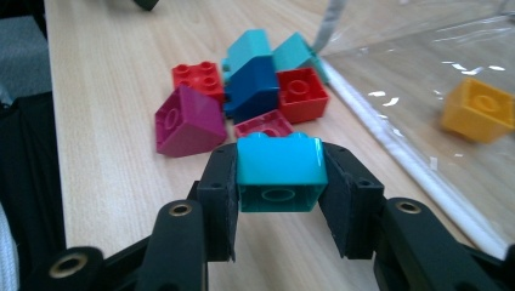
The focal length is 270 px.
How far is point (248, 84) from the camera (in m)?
0.17
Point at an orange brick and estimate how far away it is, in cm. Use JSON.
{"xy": [476, 110], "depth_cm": 15.9}
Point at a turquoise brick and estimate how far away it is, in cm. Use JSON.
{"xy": [279, 173], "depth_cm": 9.4}
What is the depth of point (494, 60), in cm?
23.7
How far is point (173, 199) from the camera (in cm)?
14.8
